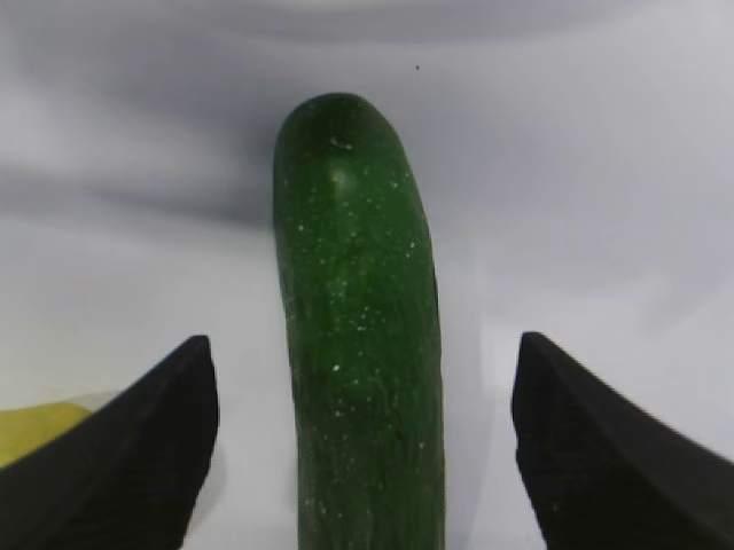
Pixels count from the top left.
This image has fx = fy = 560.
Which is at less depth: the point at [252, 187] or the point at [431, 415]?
The point at [431, 415]

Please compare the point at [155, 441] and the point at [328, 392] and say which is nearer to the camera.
The point at [155, 441]

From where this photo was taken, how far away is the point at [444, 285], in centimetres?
About 19.1 centimeters

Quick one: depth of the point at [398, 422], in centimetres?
About 13.2 centimeters

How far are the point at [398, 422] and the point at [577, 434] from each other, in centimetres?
About 5.2 centimeters

